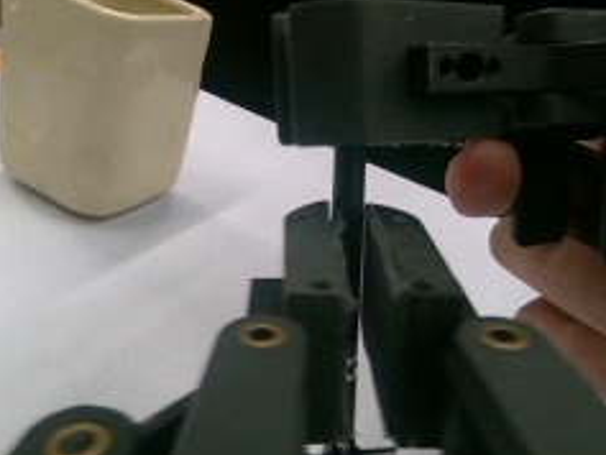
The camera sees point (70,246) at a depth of 27 centimetres.
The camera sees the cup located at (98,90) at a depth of 26 centimetres.
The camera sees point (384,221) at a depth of 11 centimetres.
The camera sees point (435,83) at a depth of 12 centimetres.
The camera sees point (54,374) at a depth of 20 centimetres.
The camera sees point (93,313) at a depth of 23 centimetres.
